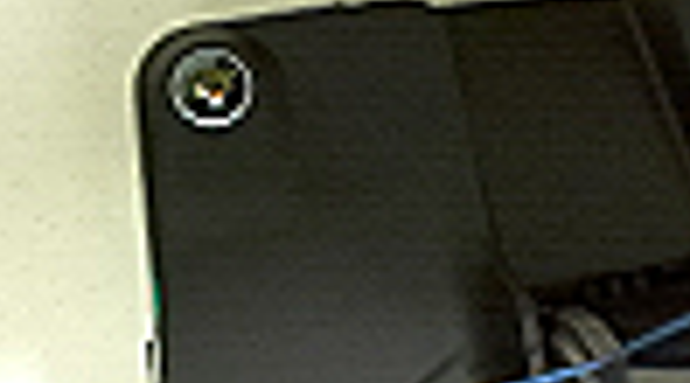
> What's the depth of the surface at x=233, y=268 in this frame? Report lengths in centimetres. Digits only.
42.3
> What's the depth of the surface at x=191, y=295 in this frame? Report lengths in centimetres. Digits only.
42.1
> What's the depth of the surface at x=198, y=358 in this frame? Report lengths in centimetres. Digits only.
41.4
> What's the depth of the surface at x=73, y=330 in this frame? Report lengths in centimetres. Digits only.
69.0
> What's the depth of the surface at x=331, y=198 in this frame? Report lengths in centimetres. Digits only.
43.0
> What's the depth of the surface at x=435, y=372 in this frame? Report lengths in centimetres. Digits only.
39.9
